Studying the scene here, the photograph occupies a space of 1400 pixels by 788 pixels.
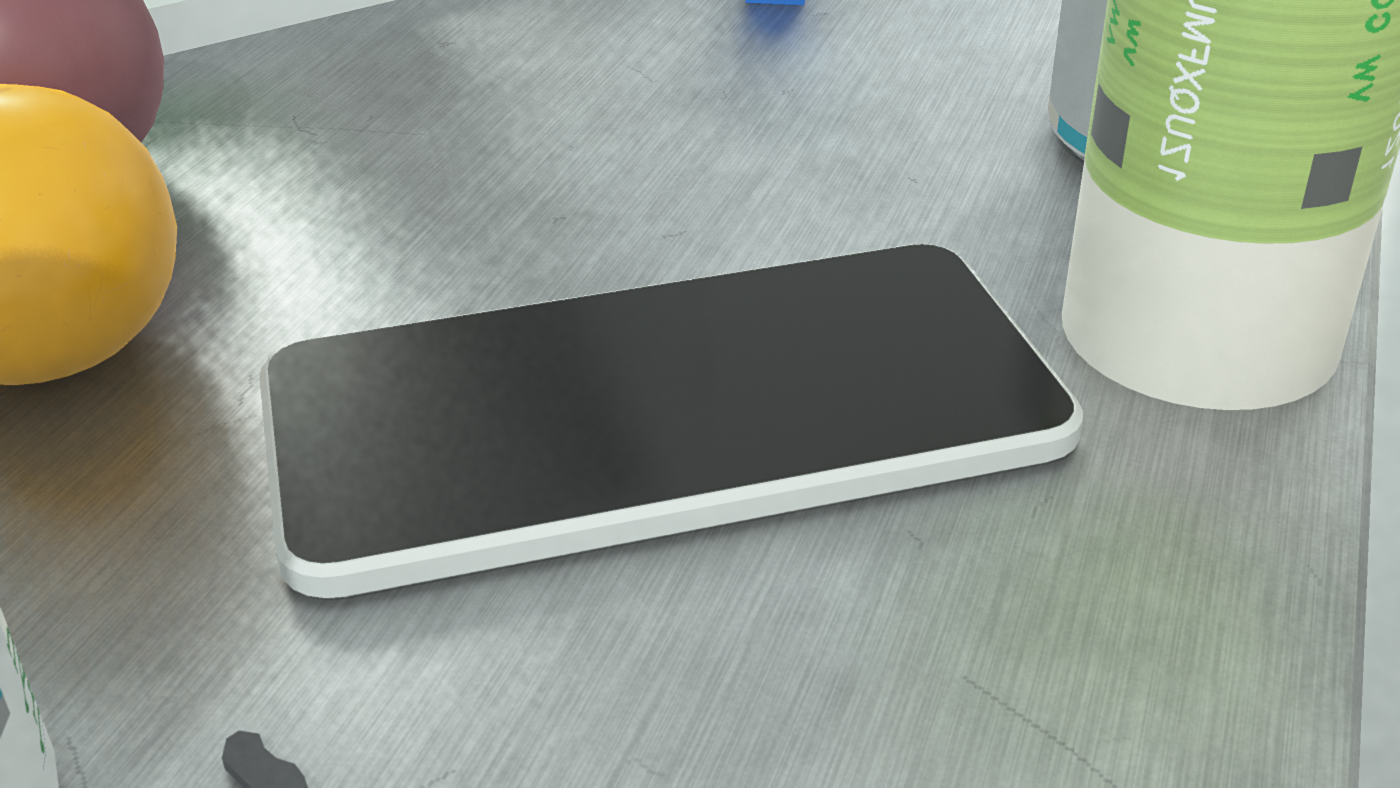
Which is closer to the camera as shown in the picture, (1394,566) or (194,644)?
(194,644)

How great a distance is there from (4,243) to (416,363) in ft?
0.269

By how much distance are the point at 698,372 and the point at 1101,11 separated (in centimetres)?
14.6

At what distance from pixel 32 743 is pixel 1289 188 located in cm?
23.6

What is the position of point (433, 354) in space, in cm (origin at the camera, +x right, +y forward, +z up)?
(-5.6, 33.3, 0.8)

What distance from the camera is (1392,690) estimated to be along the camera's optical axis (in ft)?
2.234

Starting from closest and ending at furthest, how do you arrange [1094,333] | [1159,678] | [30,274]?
1. [1159,678]
2. [30,274]
3. [1094,333]

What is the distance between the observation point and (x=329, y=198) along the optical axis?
0.404 meters

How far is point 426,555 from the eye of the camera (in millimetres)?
284

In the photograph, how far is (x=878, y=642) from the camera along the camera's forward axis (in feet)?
0.901

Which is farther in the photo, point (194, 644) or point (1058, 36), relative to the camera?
point (1058, 36)

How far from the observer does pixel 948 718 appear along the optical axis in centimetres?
26.0

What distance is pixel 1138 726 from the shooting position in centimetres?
25.8

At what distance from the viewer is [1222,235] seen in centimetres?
30.5

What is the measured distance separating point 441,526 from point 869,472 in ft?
0.266

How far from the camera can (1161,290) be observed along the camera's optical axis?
0.317 metres

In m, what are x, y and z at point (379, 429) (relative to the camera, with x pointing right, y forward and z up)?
(-0.063, 0.312, -0.007)
